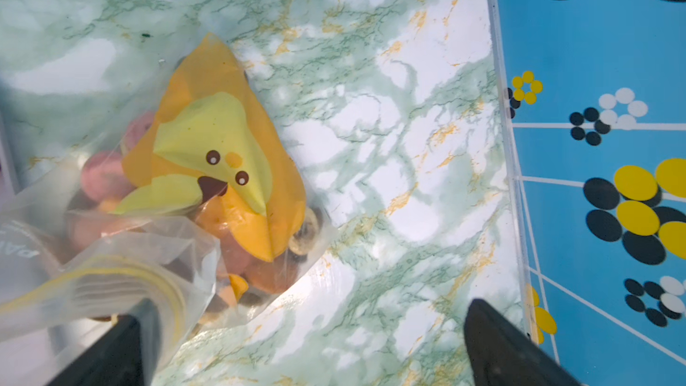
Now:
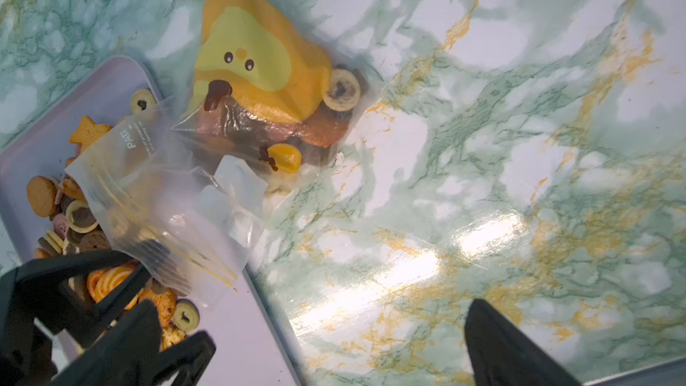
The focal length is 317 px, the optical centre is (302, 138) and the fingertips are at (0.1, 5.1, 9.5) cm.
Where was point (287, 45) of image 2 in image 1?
[273, 166]
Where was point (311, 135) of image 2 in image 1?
[263, 275]
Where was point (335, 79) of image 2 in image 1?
[304, 218]
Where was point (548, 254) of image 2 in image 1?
out of view
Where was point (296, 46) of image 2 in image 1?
[283, 171]
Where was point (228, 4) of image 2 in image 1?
[222, 88]
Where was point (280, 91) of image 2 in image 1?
[267, 219]
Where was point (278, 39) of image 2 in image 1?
[265, 155]
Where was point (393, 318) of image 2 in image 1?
out of view
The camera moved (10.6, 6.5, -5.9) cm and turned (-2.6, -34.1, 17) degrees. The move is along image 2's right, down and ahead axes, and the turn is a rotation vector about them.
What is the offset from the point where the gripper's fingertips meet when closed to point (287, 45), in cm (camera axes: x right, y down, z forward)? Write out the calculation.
Same point in image 1: (273, 166)
Lens distortion: small
Without the rotation = (273, 166) rotated by (2.6, 34.1, -17) degrees = (483, 131)
Shift in x = 483 - 287 = 196 px
Pixels from centre = 483 - 302 = 181 px
Depth = (focal length * move right - pixels from centre * move ahead) / shift = (317 * 10.6 - 181 * (-5.9)) / 196 = (3360.2 - (-1067.9)) / 196 = 4428.1 / 196 = 22.6 cm
Right of the camera ~ -1.1 cm
Down from the camera ~ -6.2 cm
Offset = (right, down, depth) - fingertips = (-1.1, -6.2, 22.6) - (0.1, 5.1, 9.5) = (-1.2, -11.3, 13.1) cm
Would closing now pinch that exact spot? no
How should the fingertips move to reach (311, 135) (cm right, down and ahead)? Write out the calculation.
Same point in image 1: (263, 275)
Lens distortion: small
Without the rotation = (263, 275) rotated by (2.6, 34.1, -17) degrees = (509, 253)
Shift in x = 509 - 311 = 198 px
Pixels from centre = 509 - 302 = 207 px
Depth = (focal length * move right - pixels from centre * move ahead) / shift = (317 * 10.6 - 207 * (-5.9)) / 198 = (3360.2 - (-1221.3)) / 198 = 4581.5 / 198 = 23.1 cm
Right of the camera = (x - centre x) * depth / focal length = (311 - 302) * 23.1 / 317 = 0.7 cm
Down from the camera = (y - centre y) * depth / focal length = (135 - 138) * 23.1 / 317 = -0.2 cm
Offset = (right, down, depth) - fingertips = (0.7, -0.2, 23.1) - (0.1, 5.1, 9.5) = (0.6, -5.3, 13.6) cm
Would closing now pinch that exact spot? no
